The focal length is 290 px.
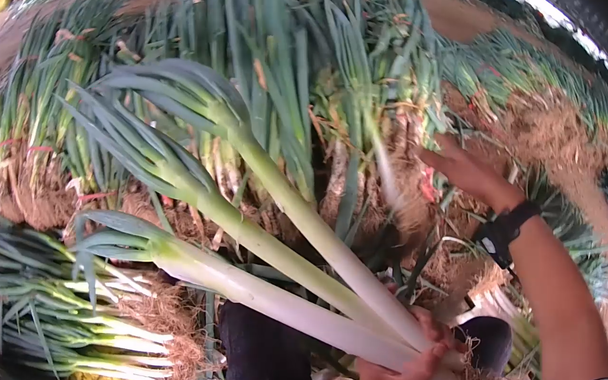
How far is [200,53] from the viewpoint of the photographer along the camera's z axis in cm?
78.5

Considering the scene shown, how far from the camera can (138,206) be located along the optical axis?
0.706 meters

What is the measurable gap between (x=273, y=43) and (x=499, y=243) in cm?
69.8

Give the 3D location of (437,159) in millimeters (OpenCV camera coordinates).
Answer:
(179, -44, 363)

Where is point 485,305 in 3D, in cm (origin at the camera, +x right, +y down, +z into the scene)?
(52.3, 33.4, 67.7)

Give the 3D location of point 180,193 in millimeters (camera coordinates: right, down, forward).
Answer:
(-125, 2, 277)

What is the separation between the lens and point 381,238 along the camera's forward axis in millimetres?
797

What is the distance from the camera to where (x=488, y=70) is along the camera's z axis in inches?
66.18

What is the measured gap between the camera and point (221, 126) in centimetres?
30.5

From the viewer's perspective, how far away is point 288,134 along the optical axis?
78.9cm

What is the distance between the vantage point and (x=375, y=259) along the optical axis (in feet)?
2.501

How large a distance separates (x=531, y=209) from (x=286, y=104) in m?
0.649

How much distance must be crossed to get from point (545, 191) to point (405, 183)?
1300 mm

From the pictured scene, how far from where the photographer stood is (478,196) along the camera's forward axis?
323 millimetres

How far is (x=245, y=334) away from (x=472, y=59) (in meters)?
2.424

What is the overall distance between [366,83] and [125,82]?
616 mm

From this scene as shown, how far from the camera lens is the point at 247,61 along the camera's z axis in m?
0.729
